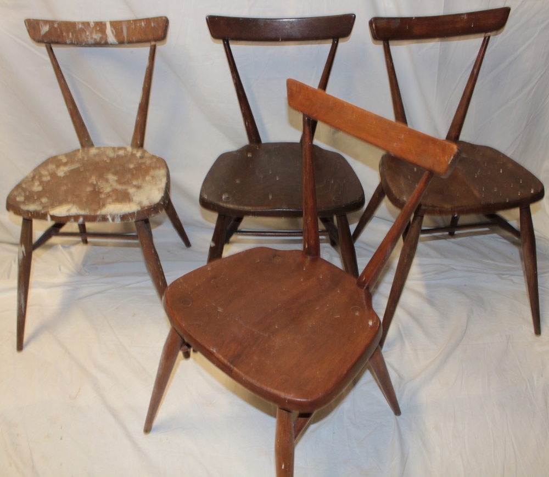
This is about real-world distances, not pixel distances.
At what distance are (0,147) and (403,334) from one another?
1.39 meters

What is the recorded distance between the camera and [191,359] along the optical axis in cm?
127

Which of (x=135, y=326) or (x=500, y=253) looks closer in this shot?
(x=135, y=326)

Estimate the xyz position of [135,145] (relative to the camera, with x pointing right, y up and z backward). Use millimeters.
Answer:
(-395, 265, -1345)

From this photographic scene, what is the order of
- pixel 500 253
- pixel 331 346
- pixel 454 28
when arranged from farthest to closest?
1. pixel 500 253
2. pixel 454 28
3. pixel 331 346

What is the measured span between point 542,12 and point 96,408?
1.61 m

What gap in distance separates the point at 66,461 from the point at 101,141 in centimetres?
98

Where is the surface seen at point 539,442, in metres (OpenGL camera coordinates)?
(0.60, -0.46, -1.07)

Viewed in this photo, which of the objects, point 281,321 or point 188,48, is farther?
point 188,48

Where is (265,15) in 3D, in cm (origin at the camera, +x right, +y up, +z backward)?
(-3, 65, -136)

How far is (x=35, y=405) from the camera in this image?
1.15 metres

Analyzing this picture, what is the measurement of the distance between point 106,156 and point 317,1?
0.74 meters

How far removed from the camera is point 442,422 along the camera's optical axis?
1.11 metres

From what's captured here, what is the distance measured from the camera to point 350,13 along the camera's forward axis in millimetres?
1259

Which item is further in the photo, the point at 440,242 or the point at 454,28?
the point at 440,242

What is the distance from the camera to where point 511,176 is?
1.20 meters

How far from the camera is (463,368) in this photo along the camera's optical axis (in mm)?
1227

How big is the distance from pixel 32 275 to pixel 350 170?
1.05m

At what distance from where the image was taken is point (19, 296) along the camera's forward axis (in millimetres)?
1225

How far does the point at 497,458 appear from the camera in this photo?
1.04 metres

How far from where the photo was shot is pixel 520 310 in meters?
1.38

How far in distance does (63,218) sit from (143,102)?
433mm

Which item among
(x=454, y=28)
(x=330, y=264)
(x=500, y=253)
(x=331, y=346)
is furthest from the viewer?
(x=500, y=253)
